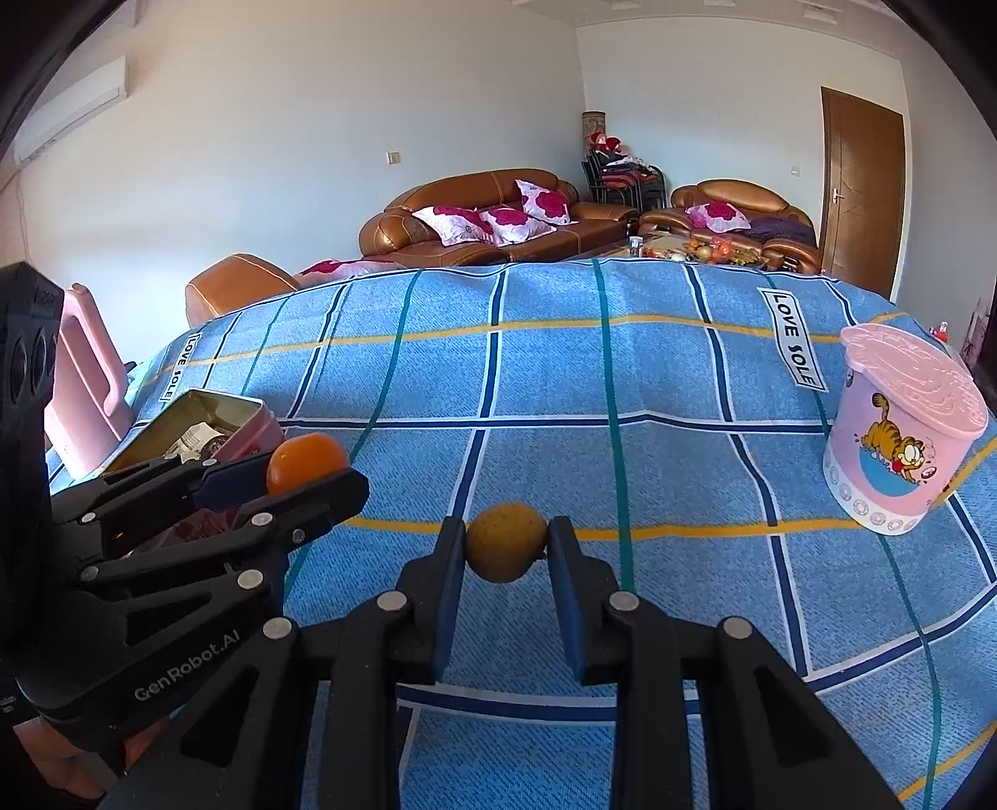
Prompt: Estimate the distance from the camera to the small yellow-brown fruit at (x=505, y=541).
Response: I'd estimate 11.0 centimetres.

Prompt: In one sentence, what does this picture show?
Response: Two black robotic grippers hold an orange round item and a yellow-brown one over a blue plaid cloth, with a pink cartoon-cat container to the right and brown sofas in the background.

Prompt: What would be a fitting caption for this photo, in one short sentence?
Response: Two black grippers each hold a small round item above a blue plaid cloth.

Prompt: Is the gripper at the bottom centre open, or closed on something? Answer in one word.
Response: Closed

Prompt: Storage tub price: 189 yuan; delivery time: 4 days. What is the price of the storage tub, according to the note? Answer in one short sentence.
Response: The storage tub costs 189 yuan.

